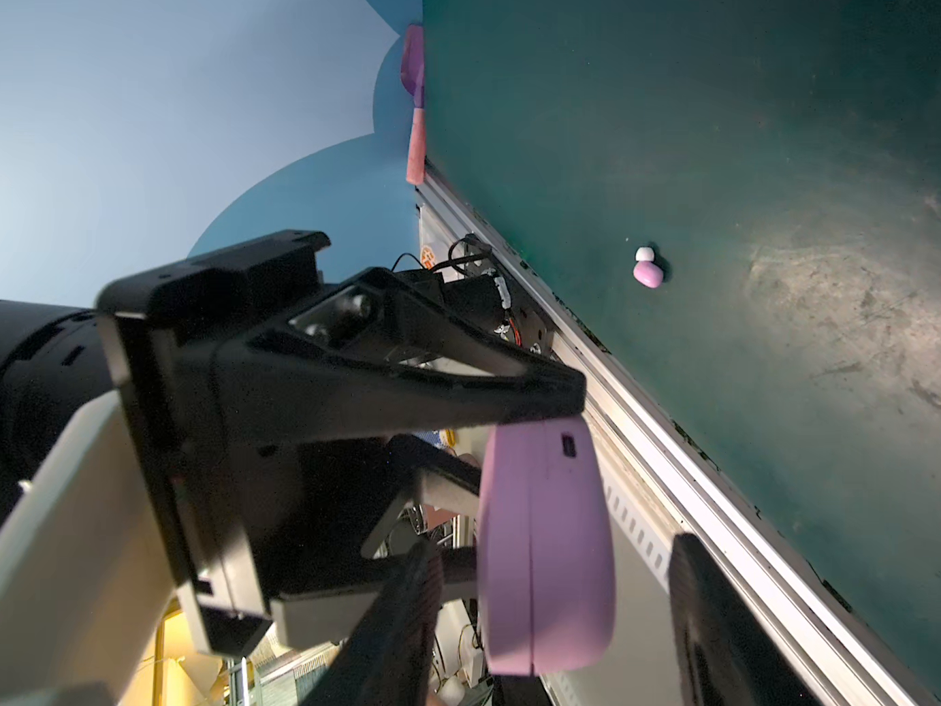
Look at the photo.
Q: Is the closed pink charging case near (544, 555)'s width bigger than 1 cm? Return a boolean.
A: true
